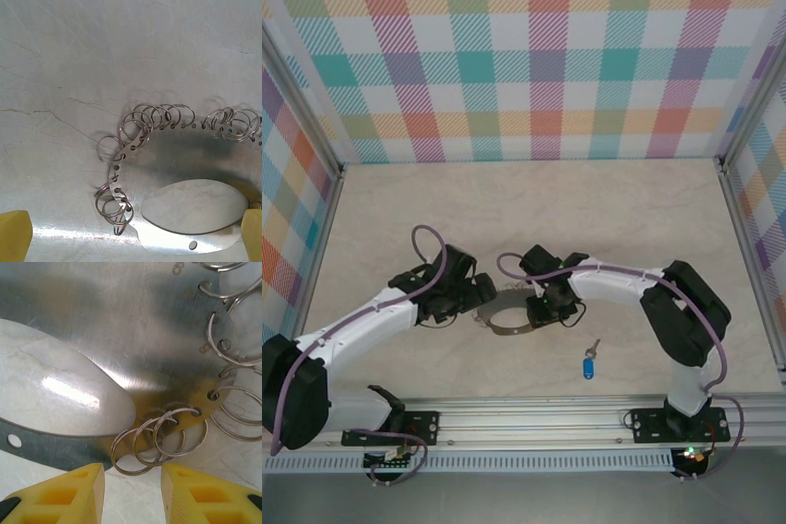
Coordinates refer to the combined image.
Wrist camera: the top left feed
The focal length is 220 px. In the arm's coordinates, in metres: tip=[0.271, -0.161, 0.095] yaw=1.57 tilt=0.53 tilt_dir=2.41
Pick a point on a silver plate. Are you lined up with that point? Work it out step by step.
Silver plate: pixel (183, 154)
Going straight down, the gripper lands at: (96, 179)
Error right in the picture ≈ 0.074 m
Error up in the picture ≈ 0.015 m
Picture right, in the arm's axes = (cos(yaw), sin(yaw)) = (cos(1.57), sin(1.57)) = (0.001, 1.000)
Picture up, in the arm's axes = (-sin(yaw), cos(yaw)) = (-1.000, 0.001)
Move = error right * picture right + error up * picture up = 0.074 * (0.001, 1.000) + 0.015 * (-1.000, 0.001) = (-0.015, 0.074) m
Goal = tip + move = (0.271, -0.161) + (-0.015, 0.074) = (0.256, -0.087) m
Distance to move = sqrt((-0.015)^2 + 0.074^2) = 0.076 m
Lined up (within 0.02 m)? 0.076 >= 0.02, so no
